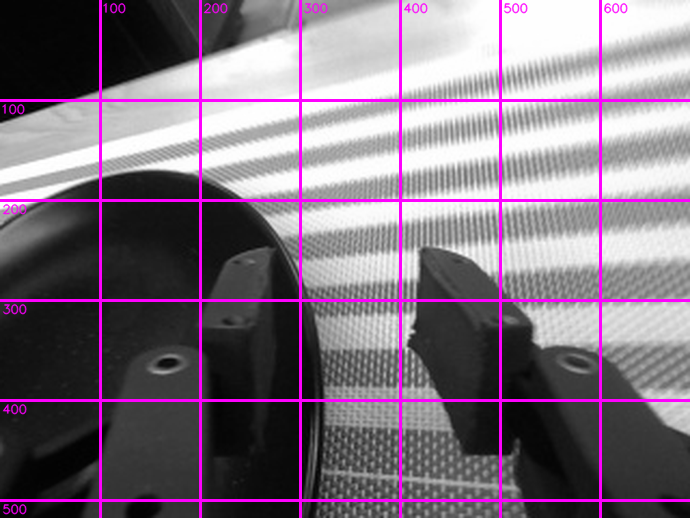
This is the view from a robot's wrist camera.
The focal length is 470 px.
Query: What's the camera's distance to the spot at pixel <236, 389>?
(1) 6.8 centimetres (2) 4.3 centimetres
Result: 1
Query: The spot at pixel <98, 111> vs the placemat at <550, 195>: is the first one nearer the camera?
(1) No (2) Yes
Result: 1
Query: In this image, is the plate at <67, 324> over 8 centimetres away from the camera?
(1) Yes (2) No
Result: 1
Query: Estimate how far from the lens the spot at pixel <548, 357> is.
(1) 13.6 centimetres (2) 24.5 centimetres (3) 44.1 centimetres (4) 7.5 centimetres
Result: 4
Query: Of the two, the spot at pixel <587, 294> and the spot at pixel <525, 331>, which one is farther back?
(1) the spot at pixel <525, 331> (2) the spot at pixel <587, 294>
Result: 2
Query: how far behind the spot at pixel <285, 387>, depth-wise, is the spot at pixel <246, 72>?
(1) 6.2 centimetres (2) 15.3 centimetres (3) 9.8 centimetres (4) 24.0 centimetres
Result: 2
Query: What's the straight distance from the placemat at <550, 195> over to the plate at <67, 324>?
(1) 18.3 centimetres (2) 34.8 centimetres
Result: 1
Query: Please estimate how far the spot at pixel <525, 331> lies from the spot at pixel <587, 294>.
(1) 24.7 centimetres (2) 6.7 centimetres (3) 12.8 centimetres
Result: 2
